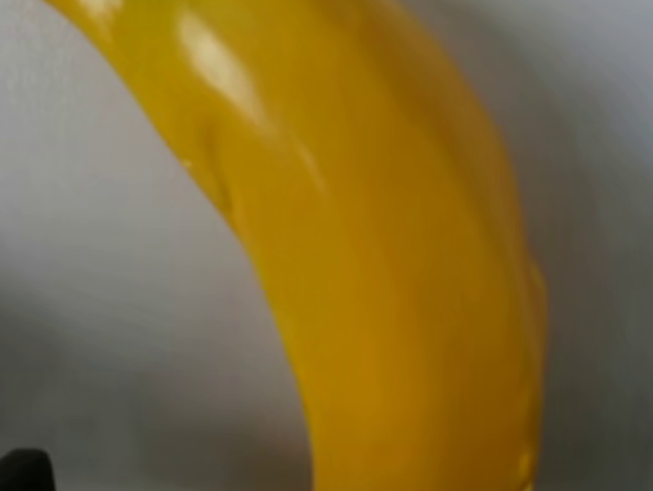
From this vantage point, how far off is pixel (34, 333), in inches? Number only.
6
What distance is there between pixel (634, 467) and pixel (206, 460), in inches? Number only.
3
Compared with pixel (272, 56), is pixel (609, 211) closer to the camera?
nope
Would you say pixel (206, 460) lies more than 4.4 inches from where the camera is?
yep
Please compute the straight-line distance between pixel (272, 56) and pixel (34, 333). Measure in inches. Number only.
4
Distance of pixel (168, 227) from the lens, in inches? Number only.
6
Any idea how far pixel (609, 211) is from pixel (204, 422), in inches? Number only.
3
How far off is pixel (634, 467) from whoever took this picture, in inches? Number only.
6
